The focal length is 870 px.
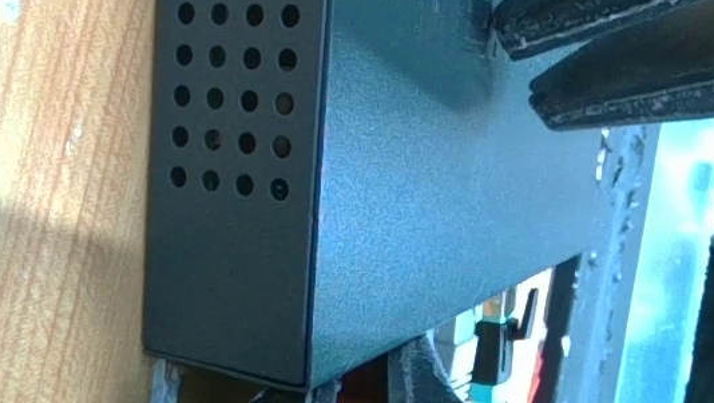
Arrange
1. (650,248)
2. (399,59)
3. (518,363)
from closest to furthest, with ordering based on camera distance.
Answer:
1. (399,59)
2. (518,363)
3. (650,248)

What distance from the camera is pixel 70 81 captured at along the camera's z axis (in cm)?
9.9

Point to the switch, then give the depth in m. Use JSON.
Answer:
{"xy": [383, 151], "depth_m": 0.114}

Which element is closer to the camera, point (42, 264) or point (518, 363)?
point (42, 264)

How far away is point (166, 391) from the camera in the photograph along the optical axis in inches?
4.70

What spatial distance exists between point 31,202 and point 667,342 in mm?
607

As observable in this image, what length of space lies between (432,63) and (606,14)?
2.7 cm

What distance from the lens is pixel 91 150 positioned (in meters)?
0.103

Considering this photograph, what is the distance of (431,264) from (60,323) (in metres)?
0.056

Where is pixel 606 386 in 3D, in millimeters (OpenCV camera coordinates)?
(120, 89, 413)

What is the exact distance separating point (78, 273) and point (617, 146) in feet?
1.029

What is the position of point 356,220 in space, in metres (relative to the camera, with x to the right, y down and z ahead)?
(0.000, 0.002, 0.109)

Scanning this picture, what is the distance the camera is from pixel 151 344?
0.113 meters

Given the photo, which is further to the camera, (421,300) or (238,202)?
(421,300)

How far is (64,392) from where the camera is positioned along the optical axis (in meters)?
0.103

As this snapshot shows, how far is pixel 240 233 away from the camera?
0.105 metres

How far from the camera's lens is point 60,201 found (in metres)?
0.099

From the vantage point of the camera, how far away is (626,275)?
1.385ft
